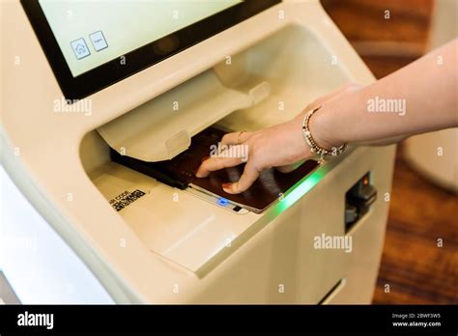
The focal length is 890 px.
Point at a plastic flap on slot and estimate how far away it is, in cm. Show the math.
Pixel: (177, 118)
Edge pixels: (109, 145), (266, 83)
Size in the image = √((266 - 109)² + (145 - 83)²) = 169 px
Physical size ≈ 15.7 cm
Distance = focal length × physical size / size in the image = 890 × 15.7 / 169 = 82.7 cm
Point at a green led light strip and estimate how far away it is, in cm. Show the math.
Pixel: (300, 190)
Edge pixels: (270, 213), (328, 166)
Size in the image = √((328 - 270)² + (213 - 166)²) = 75 px
Physical size ≈ 6.7 cm
Distance = focal length × physical size / size in the image = 890 × 6.7 / 75 = 79.5 cm
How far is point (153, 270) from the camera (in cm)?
68.4
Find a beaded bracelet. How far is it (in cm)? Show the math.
Pixel: (314, 144)
Edge pixels: (303, 117), (332, 155)
Size in the image = √((332 - 303)² + (155 - 117)²) = 48 px
Physical size ≈ 4.2 cm
Distance = focal length × physical size / size in the image = 890 × 4.2 / 48 = 77.9 cm
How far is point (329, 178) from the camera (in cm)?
82.4
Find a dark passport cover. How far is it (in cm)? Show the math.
Pixel: (214, 182)
Edge pixels: (111, 154), (295, 183)
Size in the image = √((295 - 111)² + (183 - 154)²) = 186 px
Physical size ≈ 16.9 cm
Distance = focal length × physical size / size in the image = 890 × 16.9 / 186 = 80.9 cm
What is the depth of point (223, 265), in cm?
71.4
